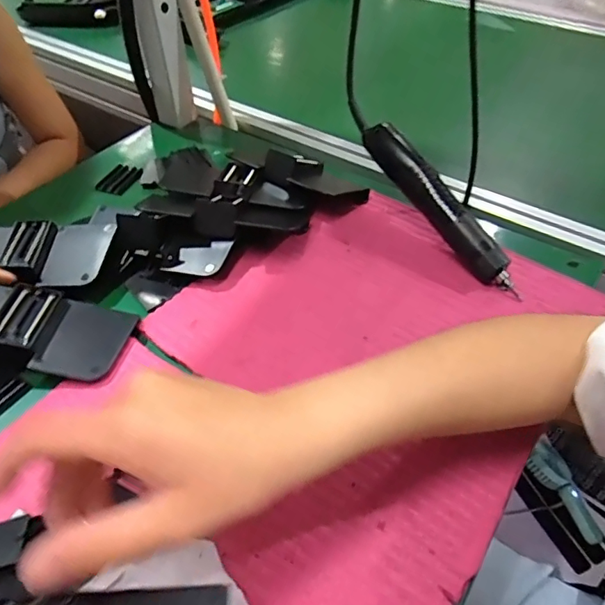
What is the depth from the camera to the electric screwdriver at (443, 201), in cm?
49.8
